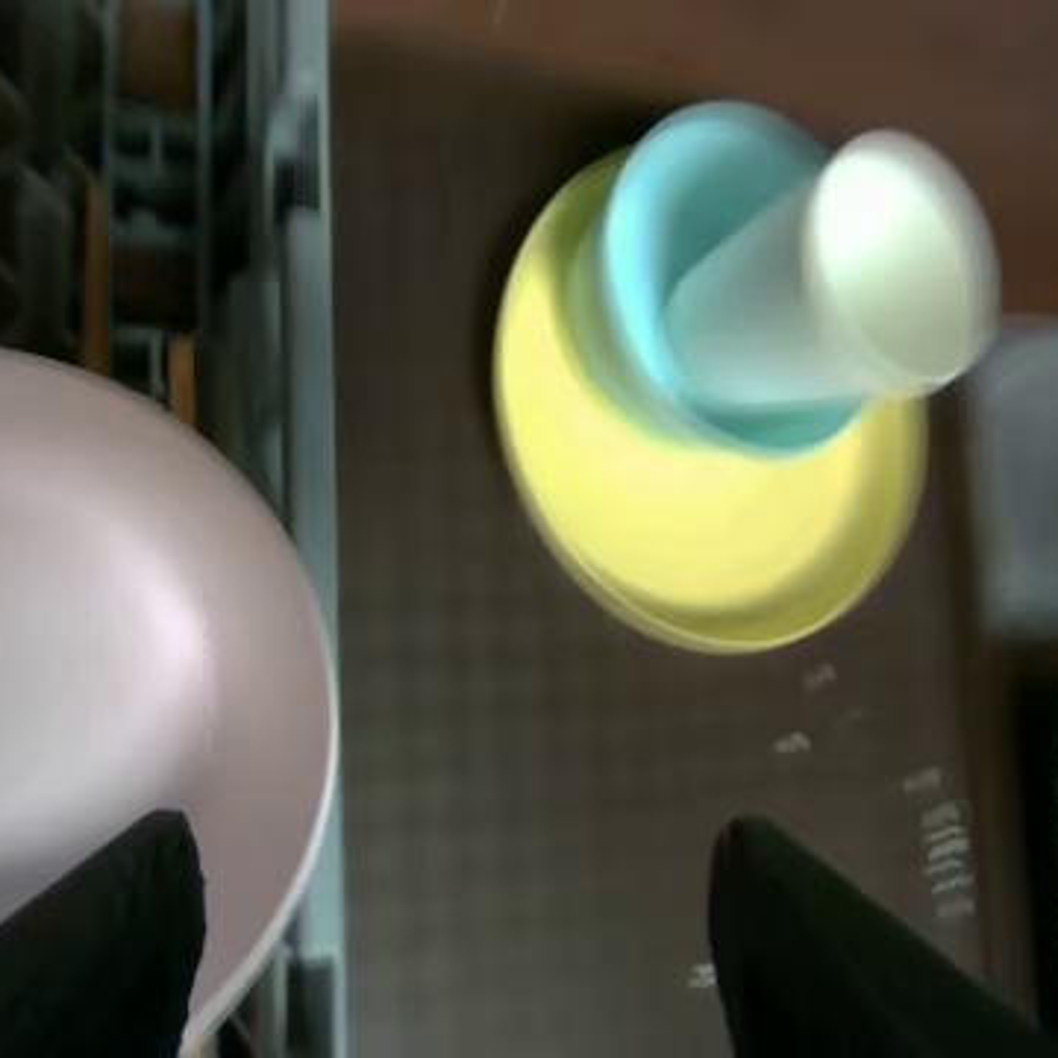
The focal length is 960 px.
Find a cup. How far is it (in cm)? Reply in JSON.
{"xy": [833, 310], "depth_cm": 27.8}
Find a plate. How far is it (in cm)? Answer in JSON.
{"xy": [721, 542], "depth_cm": 36.1}
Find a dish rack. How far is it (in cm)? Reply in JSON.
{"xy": [80, 136], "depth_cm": 28.1}
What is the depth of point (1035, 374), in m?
0.44
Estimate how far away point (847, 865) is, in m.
0.37
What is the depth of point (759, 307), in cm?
29.8
